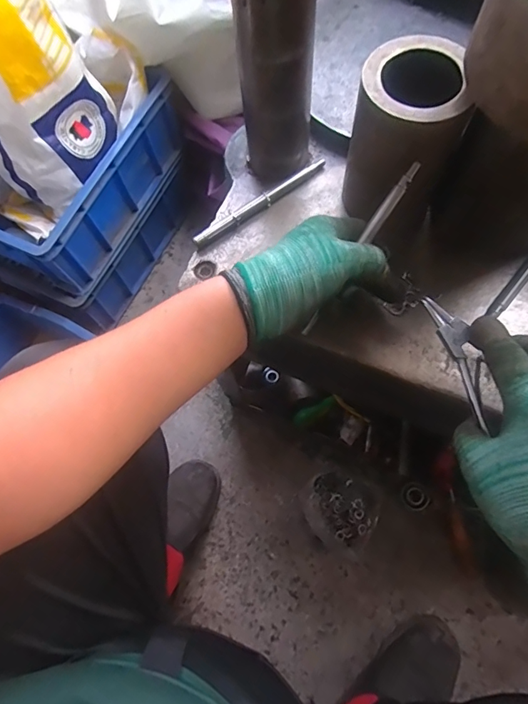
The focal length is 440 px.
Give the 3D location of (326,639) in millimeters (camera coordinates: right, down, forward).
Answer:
(100, 463, 705)

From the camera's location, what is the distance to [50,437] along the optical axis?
283mm

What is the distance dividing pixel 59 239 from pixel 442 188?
53.9cm

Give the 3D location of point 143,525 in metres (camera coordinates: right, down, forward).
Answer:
(-0.119, 0.171, 0.432)

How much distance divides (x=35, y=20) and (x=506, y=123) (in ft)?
1.941

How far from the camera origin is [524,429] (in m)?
0.264

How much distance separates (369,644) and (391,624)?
47mm

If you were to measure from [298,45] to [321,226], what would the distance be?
0.143 meters

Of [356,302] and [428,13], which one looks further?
[428,13]

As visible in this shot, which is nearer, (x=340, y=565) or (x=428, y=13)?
(x=428, y=13)

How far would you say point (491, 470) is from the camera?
27.5 cm

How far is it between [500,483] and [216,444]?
598mm

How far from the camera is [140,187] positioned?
80.0cm

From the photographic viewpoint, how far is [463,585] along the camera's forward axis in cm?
71.2

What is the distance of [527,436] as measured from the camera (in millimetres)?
261

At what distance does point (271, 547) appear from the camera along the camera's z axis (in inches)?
29.68

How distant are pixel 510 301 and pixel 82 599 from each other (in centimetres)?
46.6

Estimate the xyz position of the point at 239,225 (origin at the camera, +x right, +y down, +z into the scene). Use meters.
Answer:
(-0.025, -0.129, 0.448)

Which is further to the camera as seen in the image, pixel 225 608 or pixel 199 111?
pixel 199 111

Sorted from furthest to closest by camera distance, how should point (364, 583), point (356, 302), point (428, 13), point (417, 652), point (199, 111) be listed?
point (199, 111), point (364, 583), point (417, 652), point (428, 13), point (356, 302)

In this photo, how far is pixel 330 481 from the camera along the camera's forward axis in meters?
0.755

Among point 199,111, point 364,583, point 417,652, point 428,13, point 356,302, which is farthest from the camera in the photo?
point 199,111

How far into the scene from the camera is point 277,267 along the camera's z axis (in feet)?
1.033
